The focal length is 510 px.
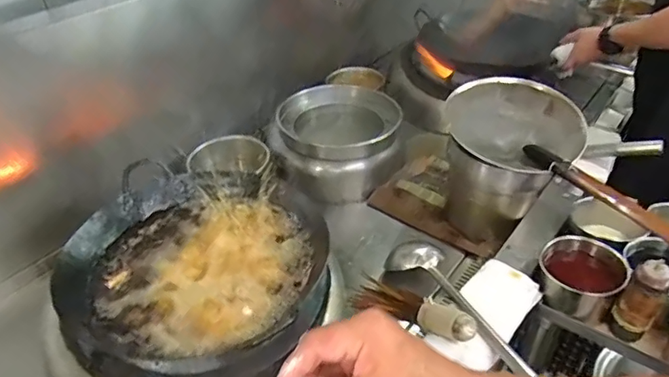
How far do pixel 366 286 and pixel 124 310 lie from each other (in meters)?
0.456

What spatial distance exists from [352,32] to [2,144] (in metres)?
1.054

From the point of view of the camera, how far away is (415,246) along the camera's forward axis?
1.065 meters

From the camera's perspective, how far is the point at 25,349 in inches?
41.30

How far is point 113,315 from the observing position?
2.605 feet

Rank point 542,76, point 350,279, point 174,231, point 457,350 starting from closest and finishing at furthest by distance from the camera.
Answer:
point 457,350, point 174,231, point 350,279, point 542,76

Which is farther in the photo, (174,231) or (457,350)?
(174,231)

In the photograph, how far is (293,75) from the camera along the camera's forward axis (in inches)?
72.54

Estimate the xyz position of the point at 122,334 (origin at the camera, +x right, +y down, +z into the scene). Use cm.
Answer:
(-31.6, 21.7, 75.7)

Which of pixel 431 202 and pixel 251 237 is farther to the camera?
pixel 431 202

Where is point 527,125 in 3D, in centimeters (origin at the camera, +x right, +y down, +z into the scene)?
(44.2, -14.4, 116.2)

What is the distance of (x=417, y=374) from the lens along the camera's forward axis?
346 millimetres

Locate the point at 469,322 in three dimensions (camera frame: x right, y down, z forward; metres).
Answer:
(0.218, 0.216, 0.819)

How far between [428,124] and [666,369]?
90.7 centimetres

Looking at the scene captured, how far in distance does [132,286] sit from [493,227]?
0.783 m

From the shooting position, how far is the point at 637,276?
2.936 ft

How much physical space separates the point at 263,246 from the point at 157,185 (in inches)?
10.64

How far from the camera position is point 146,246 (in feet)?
3.064

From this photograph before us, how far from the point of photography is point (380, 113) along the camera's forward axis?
1435 millimetres

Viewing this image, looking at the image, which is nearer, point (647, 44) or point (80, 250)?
point (80, 250)

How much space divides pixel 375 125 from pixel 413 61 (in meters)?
0.308

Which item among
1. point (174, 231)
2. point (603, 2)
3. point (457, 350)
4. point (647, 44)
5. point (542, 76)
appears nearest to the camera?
point (457, 350)

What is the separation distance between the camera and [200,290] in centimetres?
82.0
